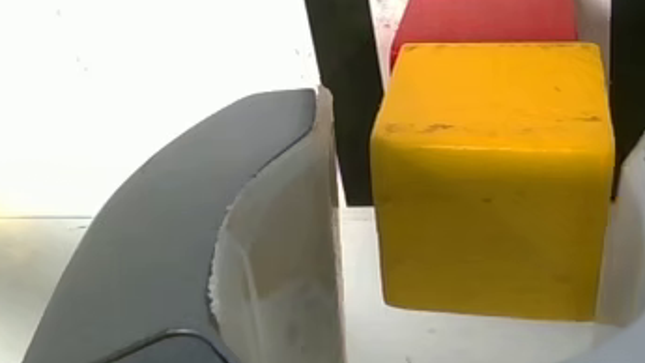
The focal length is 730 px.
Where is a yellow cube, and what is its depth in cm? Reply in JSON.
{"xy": [490, 133], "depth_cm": 12.2}
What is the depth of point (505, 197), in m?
0.12
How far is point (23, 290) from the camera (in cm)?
30.1
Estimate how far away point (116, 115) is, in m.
0.24
